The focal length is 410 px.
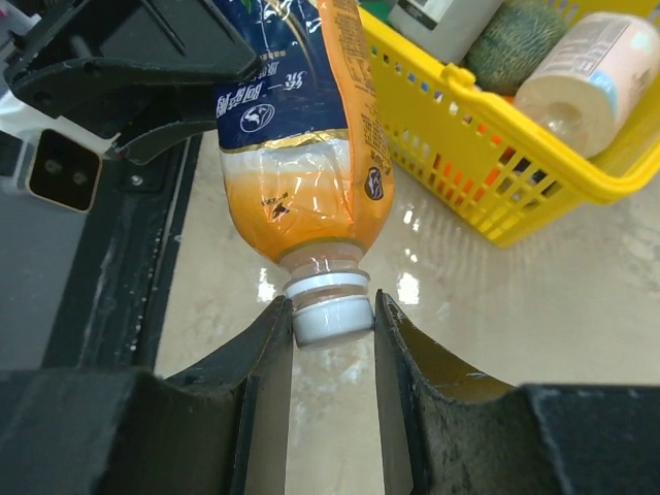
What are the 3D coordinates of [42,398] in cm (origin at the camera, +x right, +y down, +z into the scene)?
(-2.4, 1.2, 3.2)

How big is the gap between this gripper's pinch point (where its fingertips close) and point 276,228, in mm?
34

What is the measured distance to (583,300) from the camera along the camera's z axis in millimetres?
484

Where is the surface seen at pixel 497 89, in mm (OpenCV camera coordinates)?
(197, -204, 499)

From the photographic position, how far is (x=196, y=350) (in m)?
0.492

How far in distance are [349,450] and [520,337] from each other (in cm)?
23.6

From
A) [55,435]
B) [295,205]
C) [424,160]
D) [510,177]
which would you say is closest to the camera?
[55,435]

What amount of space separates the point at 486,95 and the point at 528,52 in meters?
0.233

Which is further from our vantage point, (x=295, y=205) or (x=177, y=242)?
(x=177, y=242)

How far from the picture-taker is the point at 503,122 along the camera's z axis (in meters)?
0.295

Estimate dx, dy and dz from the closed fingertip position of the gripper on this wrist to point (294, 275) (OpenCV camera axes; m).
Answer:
(-0.015, -0.010, -0.001)

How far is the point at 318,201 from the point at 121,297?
18.15 inches

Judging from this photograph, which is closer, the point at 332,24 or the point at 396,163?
the point at 332,24

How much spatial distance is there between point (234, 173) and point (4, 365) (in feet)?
1.733

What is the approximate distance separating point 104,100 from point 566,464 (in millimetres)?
255

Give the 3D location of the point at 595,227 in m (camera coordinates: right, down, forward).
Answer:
(0.327, -0.034, 0.511)

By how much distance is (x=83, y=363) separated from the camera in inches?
19.25

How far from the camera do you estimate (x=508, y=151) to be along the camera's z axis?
353mm

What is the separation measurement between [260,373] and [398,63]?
0.355 metres

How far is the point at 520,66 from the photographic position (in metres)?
0.473

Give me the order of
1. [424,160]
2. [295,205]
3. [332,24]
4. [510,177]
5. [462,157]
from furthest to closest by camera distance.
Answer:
[424,160] → [462,157] → [510,177] → [332,24] → [295,205]

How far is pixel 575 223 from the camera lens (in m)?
0.514

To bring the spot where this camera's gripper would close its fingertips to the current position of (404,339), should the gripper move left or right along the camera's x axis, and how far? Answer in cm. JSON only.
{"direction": "right", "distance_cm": 1.7}

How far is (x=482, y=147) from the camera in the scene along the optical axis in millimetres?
361

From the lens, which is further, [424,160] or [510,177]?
[424,160]

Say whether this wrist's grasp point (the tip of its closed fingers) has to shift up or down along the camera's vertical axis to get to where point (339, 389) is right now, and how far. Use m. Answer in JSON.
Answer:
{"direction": "down", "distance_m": 0.139}

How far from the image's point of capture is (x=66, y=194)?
24.5cm
